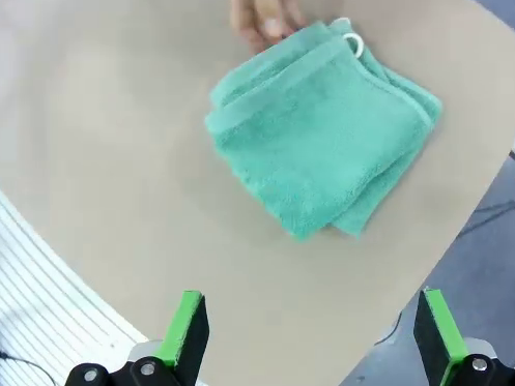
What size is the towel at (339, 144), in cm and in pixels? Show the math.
Real size ≈ 19.9 cm
Edges: (247, 62), (390, 189)
Apparent size = √((390 - 247)² + (189 - 62)²) = 191 px
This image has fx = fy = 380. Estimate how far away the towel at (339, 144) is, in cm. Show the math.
Depth = focal length × real size / apparent size = 380 × 19.9 / 191 = 39.6 cm
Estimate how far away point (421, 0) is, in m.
0.411
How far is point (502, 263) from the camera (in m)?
1.257
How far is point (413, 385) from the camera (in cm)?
126.6
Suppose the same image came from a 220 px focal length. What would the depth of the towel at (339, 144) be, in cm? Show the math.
Depth = focal length × real size / apparent size = 220 × 19.9 / 191 = 22.9 cm
